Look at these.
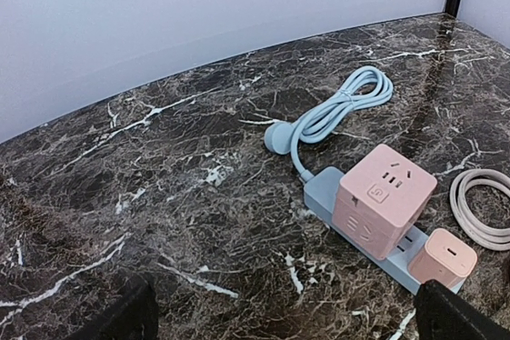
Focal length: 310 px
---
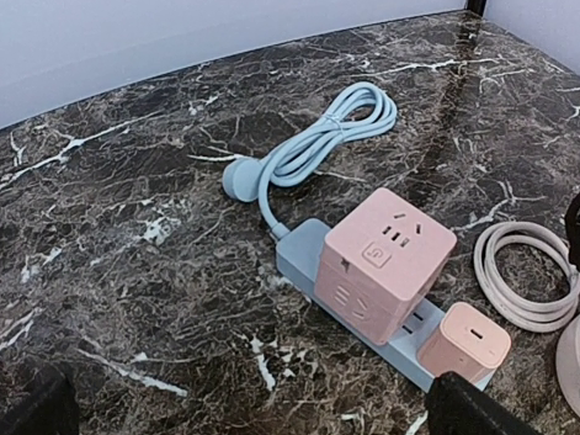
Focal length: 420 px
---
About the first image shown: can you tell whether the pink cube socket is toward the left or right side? right
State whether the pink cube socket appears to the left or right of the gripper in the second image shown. right
